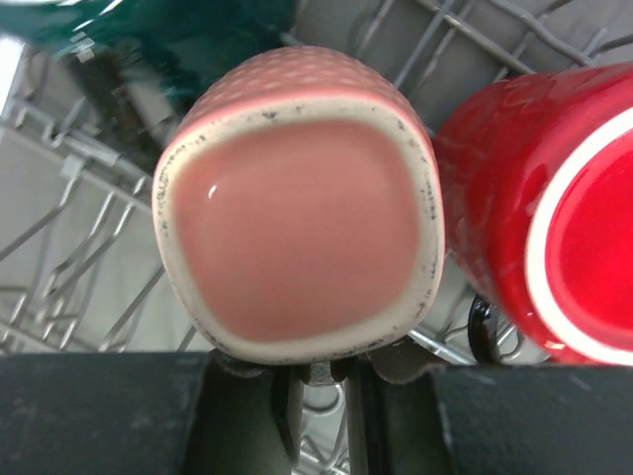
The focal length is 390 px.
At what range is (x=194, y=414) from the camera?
0.031 metres

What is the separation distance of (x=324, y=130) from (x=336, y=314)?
3.5cm

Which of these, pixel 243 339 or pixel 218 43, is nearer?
pixel 243 339

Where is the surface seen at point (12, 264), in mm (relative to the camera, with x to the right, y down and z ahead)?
(-162, 14, 200)

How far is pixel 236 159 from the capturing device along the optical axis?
0.226 feet

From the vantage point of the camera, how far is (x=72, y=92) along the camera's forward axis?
17.3 centimetres

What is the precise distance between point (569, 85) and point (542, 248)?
0.047m

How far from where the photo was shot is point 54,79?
0.565ft

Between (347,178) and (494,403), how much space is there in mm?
47

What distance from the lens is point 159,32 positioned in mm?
98

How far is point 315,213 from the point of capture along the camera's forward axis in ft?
0.234

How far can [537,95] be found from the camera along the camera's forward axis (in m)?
0.110

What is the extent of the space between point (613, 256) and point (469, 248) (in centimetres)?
3.6

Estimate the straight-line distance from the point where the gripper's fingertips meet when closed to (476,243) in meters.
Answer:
0.061

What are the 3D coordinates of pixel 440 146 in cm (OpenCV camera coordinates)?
(4.9, -3.8, 15.9)

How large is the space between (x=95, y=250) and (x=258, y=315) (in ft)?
0.518

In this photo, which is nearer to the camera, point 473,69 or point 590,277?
point 590,277

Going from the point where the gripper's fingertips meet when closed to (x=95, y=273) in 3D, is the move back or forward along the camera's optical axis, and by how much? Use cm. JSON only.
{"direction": "forward", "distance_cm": 5.0}

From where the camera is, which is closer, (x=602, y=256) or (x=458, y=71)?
(x=602, y=256)

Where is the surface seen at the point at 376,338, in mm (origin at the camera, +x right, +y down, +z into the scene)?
(11, 20, 78)

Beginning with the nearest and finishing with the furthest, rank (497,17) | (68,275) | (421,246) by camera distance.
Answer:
(421,246) → (497,17) → (68,275)

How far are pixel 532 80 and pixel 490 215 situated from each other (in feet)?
0.197

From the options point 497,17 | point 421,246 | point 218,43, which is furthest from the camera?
point 497,17

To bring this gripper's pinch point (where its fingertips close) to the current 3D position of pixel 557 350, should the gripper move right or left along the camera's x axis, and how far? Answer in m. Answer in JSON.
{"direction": "right", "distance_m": 0.060}

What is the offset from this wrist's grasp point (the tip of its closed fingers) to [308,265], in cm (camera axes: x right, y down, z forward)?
(-0.4, -1.4, -7.6)

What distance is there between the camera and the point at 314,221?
0.235 ft

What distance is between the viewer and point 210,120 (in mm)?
66
